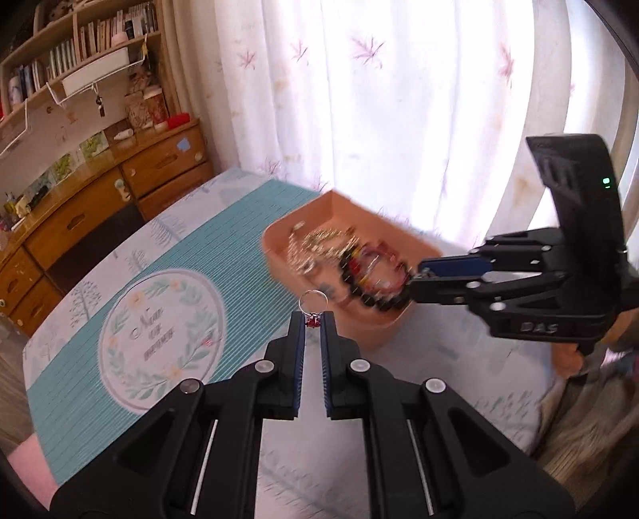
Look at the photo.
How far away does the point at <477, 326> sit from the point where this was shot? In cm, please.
Roughly 21.5 cm from the viewpoint.
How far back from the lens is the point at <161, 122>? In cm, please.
80.1 cm, roughly.
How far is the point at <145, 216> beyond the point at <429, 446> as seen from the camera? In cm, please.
By about 73.2 cm.
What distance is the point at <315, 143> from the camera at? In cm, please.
Its depth is about 56.0 cm.
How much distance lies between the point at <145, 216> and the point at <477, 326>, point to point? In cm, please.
Around 102.2 cm.
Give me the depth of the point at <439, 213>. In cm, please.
That's 39.5 cm.
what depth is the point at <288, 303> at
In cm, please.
26.2 cm.
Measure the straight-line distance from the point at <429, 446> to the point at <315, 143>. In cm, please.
That's roughly 60.5 cm.
